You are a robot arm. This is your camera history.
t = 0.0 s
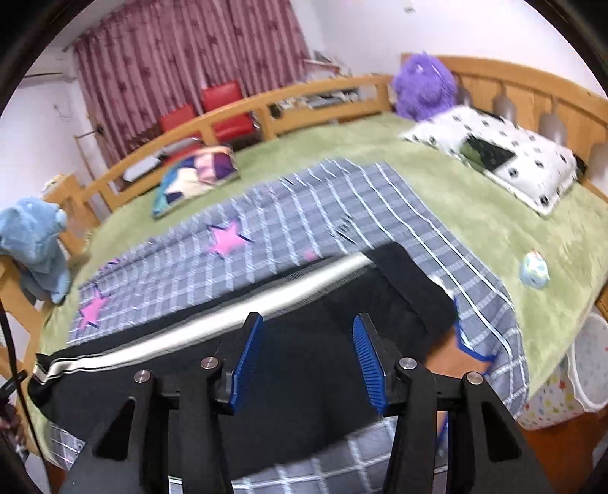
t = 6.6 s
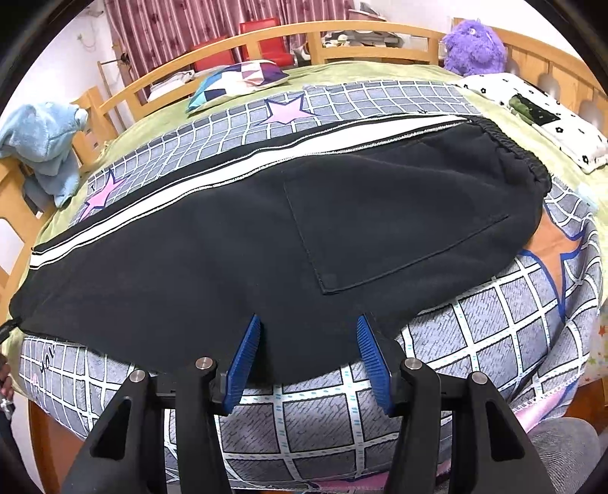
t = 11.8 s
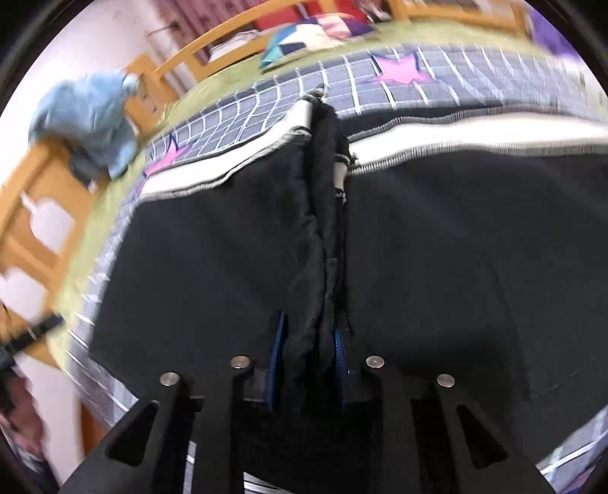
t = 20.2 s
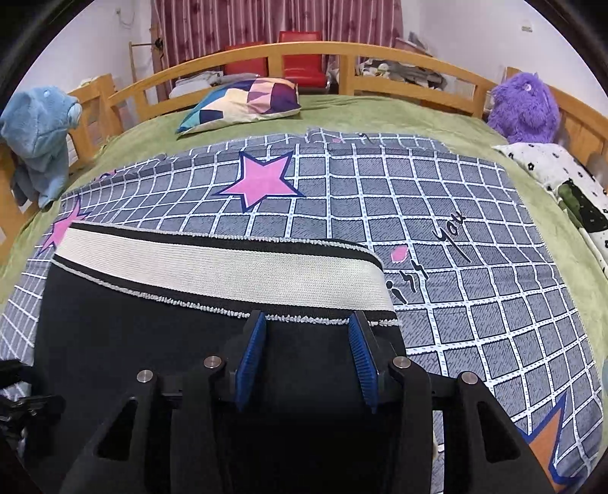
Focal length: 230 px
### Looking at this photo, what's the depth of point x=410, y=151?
Looks like 12.3 inches.

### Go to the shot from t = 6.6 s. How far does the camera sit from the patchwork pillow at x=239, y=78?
Approximately 23.9 inches.

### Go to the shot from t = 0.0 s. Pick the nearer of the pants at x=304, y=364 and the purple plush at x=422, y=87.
The nearer one is the pants.

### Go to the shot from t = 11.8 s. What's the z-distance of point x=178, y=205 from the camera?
Looks like 8.1 inches.

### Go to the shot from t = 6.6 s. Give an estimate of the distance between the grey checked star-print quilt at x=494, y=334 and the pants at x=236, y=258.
roughly 8.0 inches

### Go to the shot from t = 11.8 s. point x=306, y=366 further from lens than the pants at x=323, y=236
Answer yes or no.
no

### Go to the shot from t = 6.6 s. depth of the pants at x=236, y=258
Estimated at 7.0 inches.

